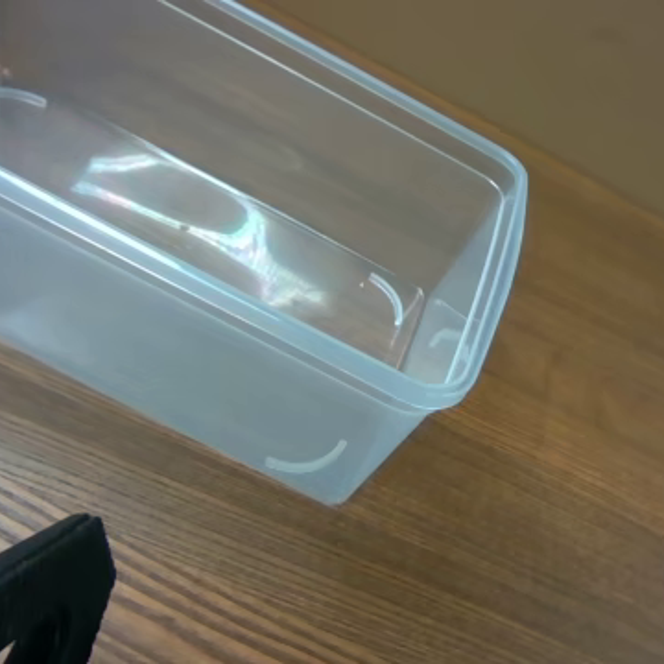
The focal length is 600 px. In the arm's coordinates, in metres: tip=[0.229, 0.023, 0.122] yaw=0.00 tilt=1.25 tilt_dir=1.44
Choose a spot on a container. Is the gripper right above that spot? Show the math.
Container: pixel (111, 172)
Where the gripper would land: below the picture
Offset right in the picture ≈ -0.118 m
Offset up in the picture ≈ 0.254 m
Picture right, in the arm's axes = (cos(yaw), sin(yaw)) = (cos(0.00), sin(0.00)) = (1.000, 0.000)
Picture up, in the arm's axes = (-sin(yaw), cos(yaw)) = (0.000, 1.000)
Move = offset right · picture right + offset up · picture up = -0.118 · (1.000, 0.000) + 0.254 · (0.000, 1.000) = (-0.118, 0.254) m
Target = tip + move = (0.229, 0.023) + (-0.118, 0.254) = (0.111, 0.277) m
Length of the move = √((-0.118)² + 0.254²) = 0.280 m
Lined up (within 0.02 m)? 0.280 ≥ 0.02, so no
